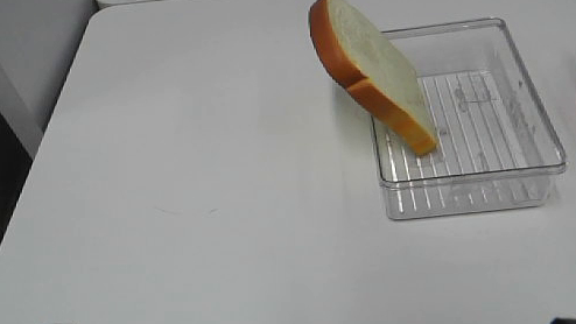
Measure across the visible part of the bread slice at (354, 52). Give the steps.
Real span: about 14.6 cm
Edge pixels: (310, 8), (437, 135)
Span in the image = sqrt((437 - 310)^2 + (135 - 8)^2) = 180 px
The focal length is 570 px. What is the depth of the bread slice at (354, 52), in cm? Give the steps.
Distance from the camera = focal length * real span / span in the image = 570 * 14.6 / 180 = 46.2 cm
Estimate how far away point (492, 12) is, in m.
0.61
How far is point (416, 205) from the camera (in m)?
0.44
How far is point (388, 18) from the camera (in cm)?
62.6
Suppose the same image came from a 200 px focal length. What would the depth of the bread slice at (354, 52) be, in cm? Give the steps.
Distance from the camera = focal length * real span / span in the image = 200 * 14.6 / 180 = 16.2 cm
